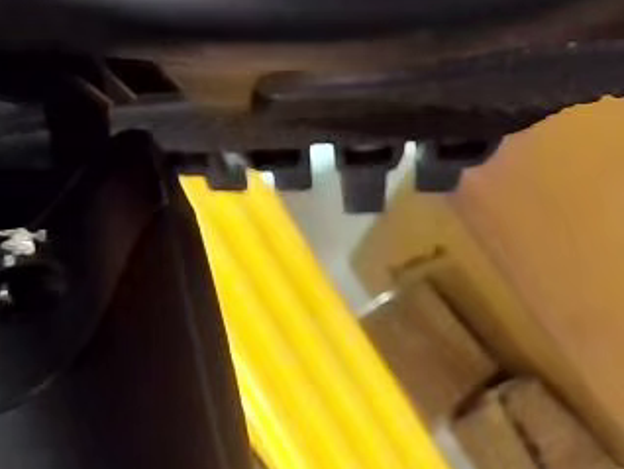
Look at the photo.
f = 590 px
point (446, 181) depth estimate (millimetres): 99
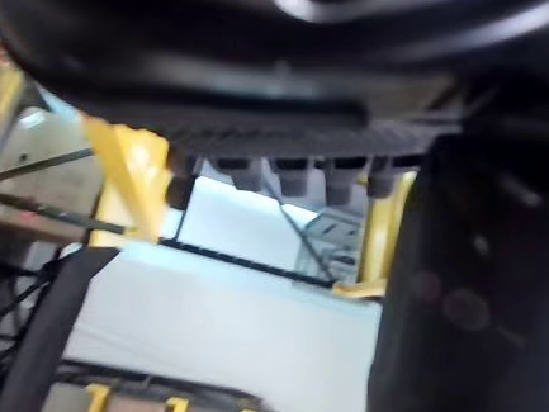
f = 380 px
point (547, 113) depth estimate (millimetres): 46
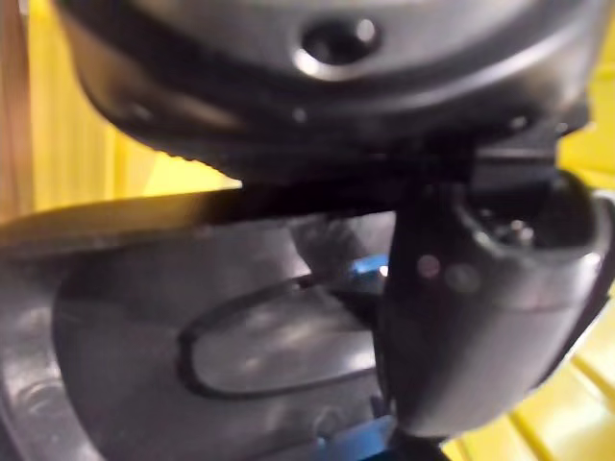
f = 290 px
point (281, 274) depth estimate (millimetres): 95
